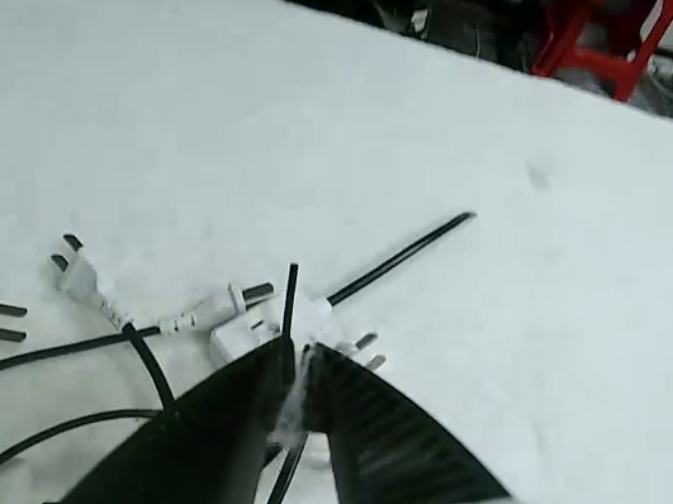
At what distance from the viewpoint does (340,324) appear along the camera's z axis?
0.27m

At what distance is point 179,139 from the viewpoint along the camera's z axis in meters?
0.33

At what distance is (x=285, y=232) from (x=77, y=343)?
114 millimetres

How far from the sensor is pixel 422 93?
0.39 m

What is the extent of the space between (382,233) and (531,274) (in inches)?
3.28

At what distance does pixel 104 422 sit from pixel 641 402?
0.24 m

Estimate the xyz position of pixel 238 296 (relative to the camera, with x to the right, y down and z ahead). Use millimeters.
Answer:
(-42, 19, 245)

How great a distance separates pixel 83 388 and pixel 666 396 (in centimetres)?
26.8

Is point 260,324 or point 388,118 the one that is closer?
point 260,324

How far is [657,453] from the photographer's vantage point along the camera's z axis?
264 mm

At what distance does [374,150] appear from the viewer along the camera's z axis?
0.35 metres

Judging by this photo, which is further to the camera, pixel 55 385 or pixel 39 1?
pixel 39 1

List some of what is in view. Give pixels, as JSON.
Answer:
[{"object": "pronged plug", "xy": [345, 343]}, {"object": "black cord", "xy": [292, 299]}]

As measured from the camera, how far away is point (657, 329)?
0.31m

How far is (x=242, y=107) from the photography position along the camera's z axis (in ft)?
1.16

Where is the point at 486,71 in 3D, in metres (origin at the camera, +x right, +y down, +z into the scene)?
(0.107, -0.129, 0.420)

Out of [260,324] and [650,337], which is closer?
[260,324]

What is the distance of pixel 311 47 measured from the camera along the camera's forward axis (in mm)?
398
